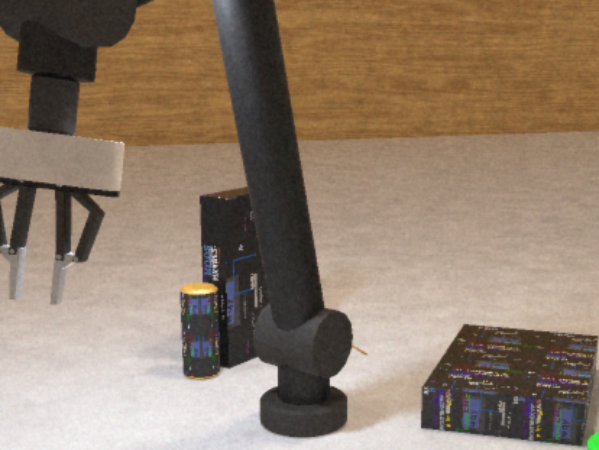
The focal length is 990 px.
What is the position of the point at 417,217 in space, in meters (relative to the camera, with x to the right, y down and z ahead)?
(0.322, -0.020, 2.703)

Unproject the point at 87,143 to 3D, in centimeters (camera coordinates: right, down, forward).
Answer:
(-18.4, -7.0, 90.0)

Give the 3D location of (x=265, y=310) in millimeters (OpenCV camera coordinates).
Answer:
(-43, 108, 1262)

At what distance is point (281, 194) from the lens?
115.6 cm

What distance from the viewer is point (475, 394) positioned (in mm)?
1221

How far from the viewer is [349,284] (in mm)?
1989

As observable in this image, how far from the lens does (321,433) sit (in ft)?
4.043

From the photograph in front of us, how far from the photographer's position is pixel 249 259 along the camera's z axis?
4.933 ft

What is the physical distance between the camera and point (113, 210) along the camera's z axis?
2.809m

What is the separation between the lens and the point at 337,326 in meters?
1.238

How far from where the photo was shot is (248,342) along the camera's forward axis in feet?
4.993

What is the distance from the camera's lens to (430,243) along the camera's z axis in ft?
7.773
